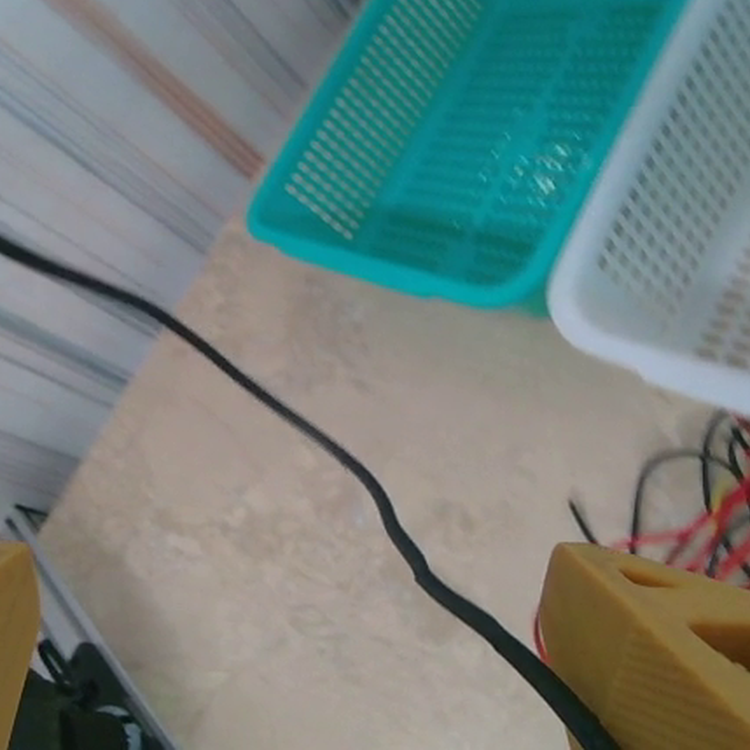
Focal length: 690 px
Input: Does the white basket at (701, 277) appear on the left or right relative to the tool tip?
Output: right
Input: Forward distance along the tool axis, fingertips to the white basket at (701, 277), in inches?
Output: 12.1 in
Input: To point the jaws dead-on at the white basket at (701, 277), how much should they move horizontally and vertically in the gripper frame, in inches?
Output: right by 9.5 in and down by 3.3 in
